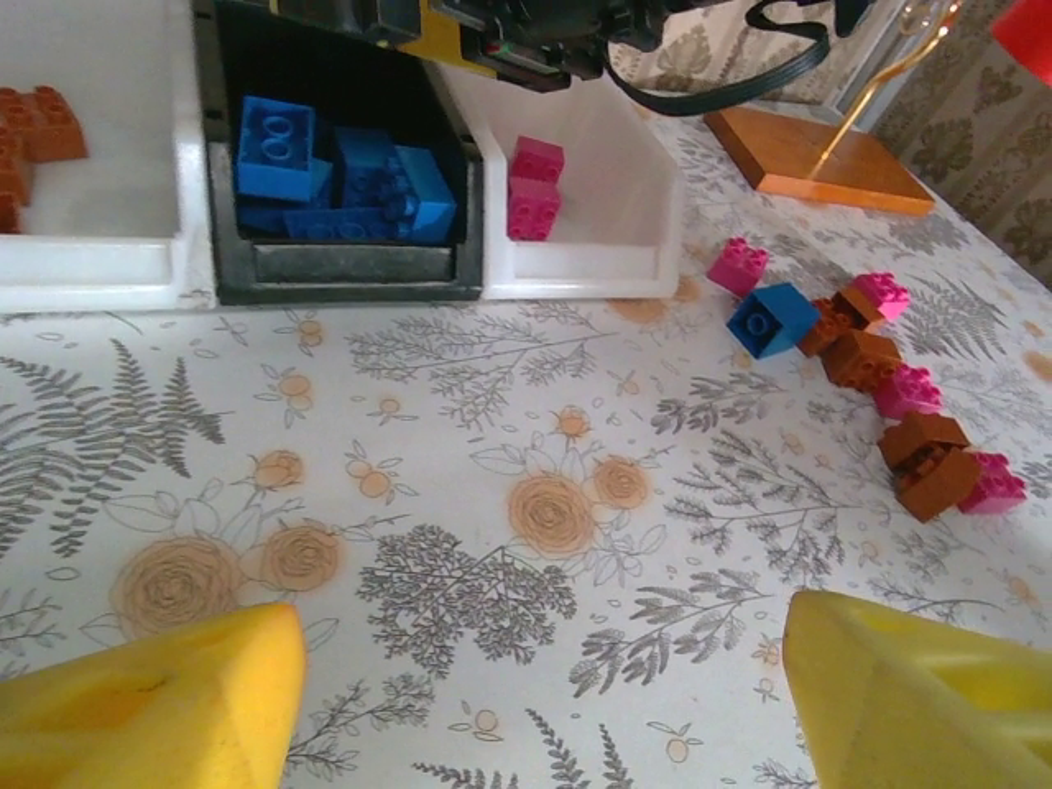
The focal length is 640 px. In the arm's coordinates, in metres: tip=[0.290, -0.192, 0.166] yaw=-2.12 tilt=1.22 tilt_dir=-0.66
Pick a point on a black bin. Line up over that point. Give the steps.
Black bin: pixel (337, 272)
Going straight down, the gripper lands: below the image
Error right in the image: about -0.063 m
Error up in the image: about 0.201 m
Image right, in the arm's axes = (cos(yaw), sin(yaw)) = (cos(-2.12), sin(-2.12)) = (-0.522, -0.853)
Image up, in the arm's axes = (-sin(yaw), cos(yaw)) = (0.853, -0.522)
Move = error right * image right + error up * image up = -0.063 * (-0.522, -0.853) + 0.201 * (0.853, -0.522) = (0.204, -0.051) m
New position = tip + move = (0.290, -0.192) + (0.204, -0.051) = (0.494, -0.243) m
Distance to move = sqrt(0.204^2 + (-0.051)^2) = 0.210 m
Lined up to begin with (within 0.02 m)? 0.210 >= 0.02, so no
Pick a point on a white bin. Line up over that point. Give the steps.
White bin: pixel (633, 214)
Going straight down, the gripper lands: below the image
Error right in the image: about 0.090 m
Error up in the image: about 0.303 m
Image right, in the arm's axes = (cos(yaw), sin(yaw)) = (cos(-2.12), sin(-2.12)) = (-0.522, -0.853)
Image up, in the arm's axes = (-sin(yaw), cos(yaw)) = (0.853, -0.522)
Move = error right * image right + error up * image up = 0.090 * (-0.522, -0.853) + 0.303 * (0.853, -0.522) = (0.211, -0.235) m
New position = tip + move = (0.290, -0.192) + (0.211, -0.235) = (0.501, -0.427) m
Distance to move = sqrt(0.211^2 + (-0.235)^2) = 0.316 m
Lined up to begin with (within 0.02 m)? 0.316 >= 0.02, so no
